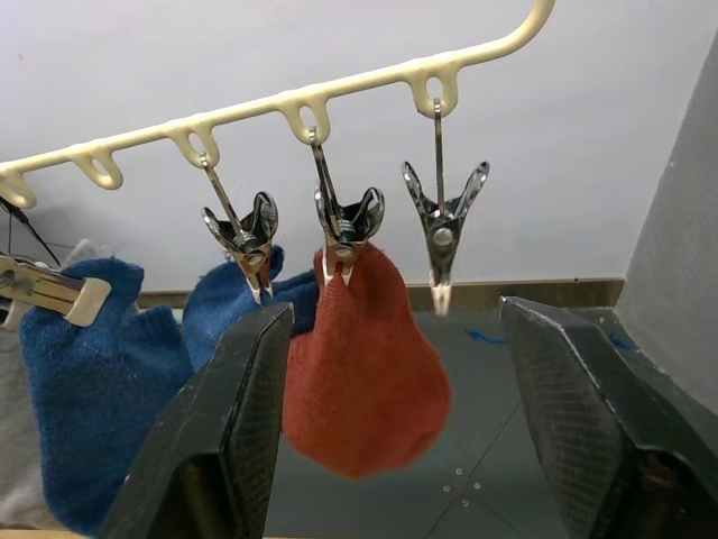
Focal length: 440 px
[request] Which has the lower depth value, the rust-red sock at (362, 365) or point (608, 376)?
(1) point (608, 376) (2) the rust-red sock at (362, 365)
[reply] 1
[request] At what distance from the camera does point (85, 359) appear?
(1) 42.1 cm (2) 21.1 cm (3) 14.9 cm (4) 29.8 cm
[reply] 2
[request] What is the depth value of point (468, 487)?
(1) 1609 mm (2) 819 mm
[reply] 2
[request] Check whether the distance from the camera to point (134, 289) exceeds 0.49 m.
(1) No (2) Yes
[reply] 1
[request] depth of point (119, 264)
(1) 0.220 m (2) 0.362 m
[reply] 1
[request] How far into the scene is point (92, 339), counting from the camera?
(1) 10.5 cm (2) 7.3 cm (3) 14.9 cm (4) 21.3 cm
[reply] 4
